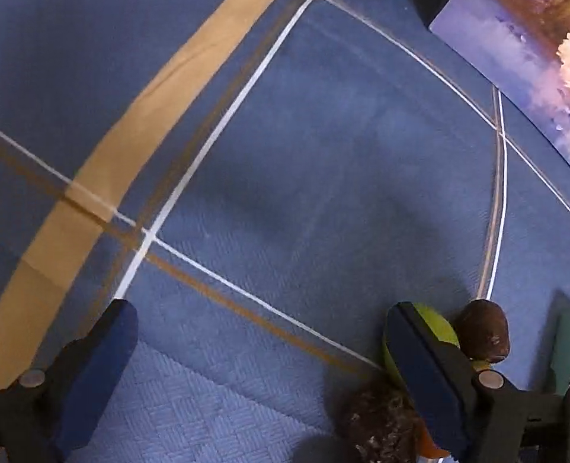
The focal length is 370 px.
Input: Judging from the image, how far is the spot at (321,106) from the spot at (201,254) in cm?
Output: 11 cm
Input: The spot at (421,5) vs the spot at (201,254): is the first one farther from the camera? True or false?
Output: True
Input: Tell me how far it is between the spot at (421,5) and the spot at (540,273). I need it in cm.
Output: 28 cm
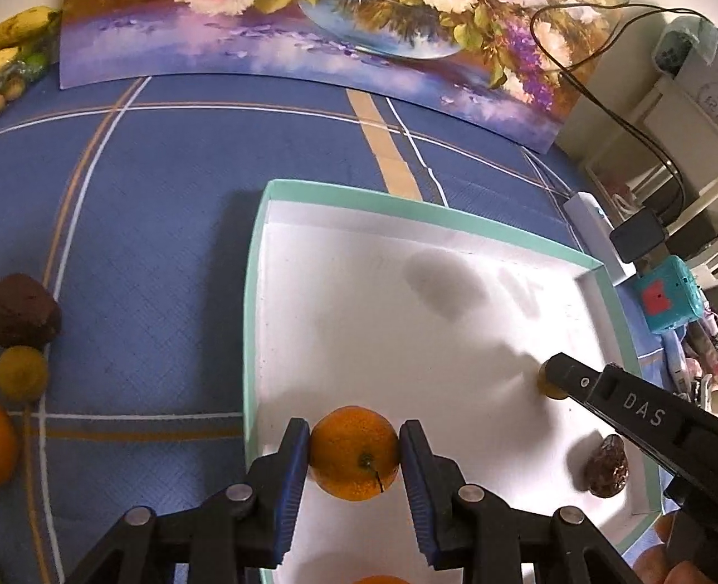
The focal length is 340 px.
Input: Judging from the image, how far is the spot at (507,487) from the spot at (284,121) in cm?
Output: 28 cm
Input: The spot at (111,303) vs the spot at (151,150): is the first one farther from the camera? True or false?
Output: False
Input: Tell me how far it is between the spot at (151,150) and the spot at (367,273). I need it in cm.
Output: 16 cm
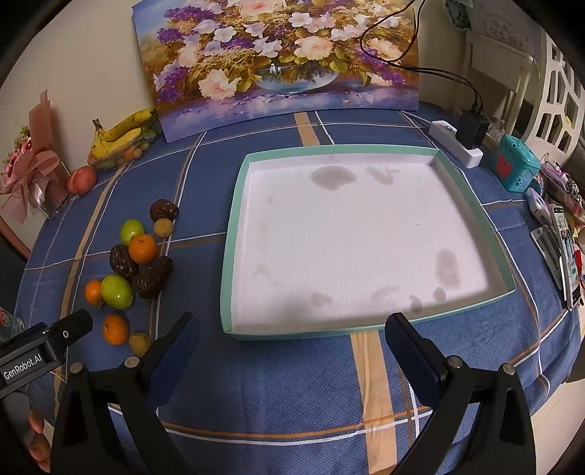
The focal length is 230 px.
Input: Judging from the image, how far is the spot at (331,261) from the spot at (296,308) in cm?
Output: 6 cm
Input: The spot at (299,181) vs the spot at (383,357): is the first one farther from the camera? True or false?
Output: True
Input: Tell me how far it is between the spot at (383,357) and the spot at (299,181). I need it in cm.
Output: 23 cm
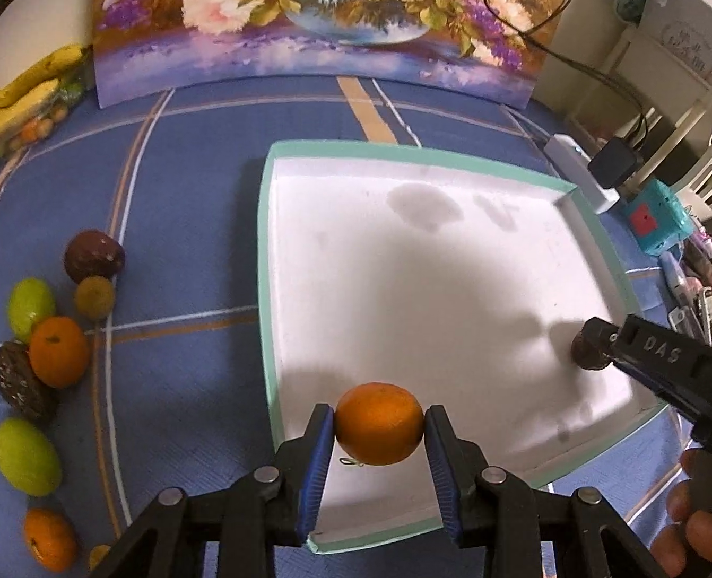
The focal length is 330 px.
Input: Judging from the image, how far is the spot at (288,381) from the spot at (136,199) in cm?
Output: 18 cm
Input: The spot at (595,252) vs the spot at (543,483): is the first one farther from the camera? True or false?
Output: True
Input: Tell me how far it is between the spot at (260,81) and the spot at (543,483). I need it in cm.
Output: 43 cm
